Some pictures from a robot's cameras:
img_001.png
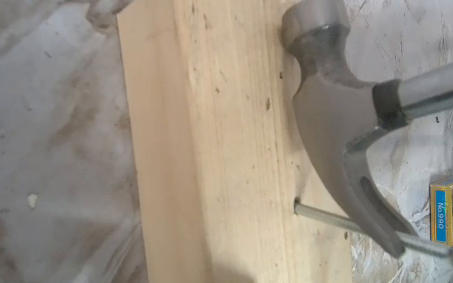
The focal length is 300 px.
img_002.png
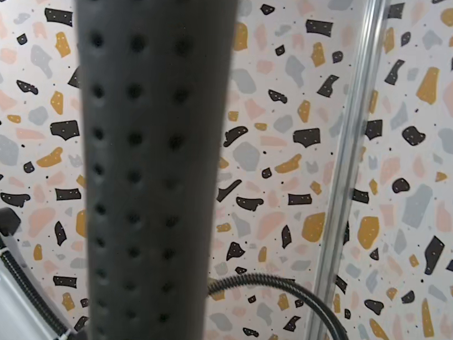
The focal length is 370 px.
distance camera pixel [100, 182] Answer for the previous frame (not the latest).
About 4.1 inches
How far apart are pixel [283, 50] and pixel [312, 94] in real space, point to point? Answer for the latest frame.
About 4.0 inches
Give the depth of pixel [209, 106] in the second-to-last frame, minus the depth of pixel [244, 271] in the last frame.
-30.5 inches
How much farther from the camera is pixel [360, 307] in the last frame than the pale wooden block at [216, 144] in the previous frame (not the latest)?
28.4 inches
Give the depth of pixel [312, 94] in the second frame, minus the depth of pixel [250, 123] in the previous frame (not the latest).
29.3 inches
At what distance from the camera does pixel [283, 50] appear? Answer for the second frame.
About 32.0 inches
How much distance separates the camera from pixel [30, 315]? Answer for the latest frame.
About 10.8 inches
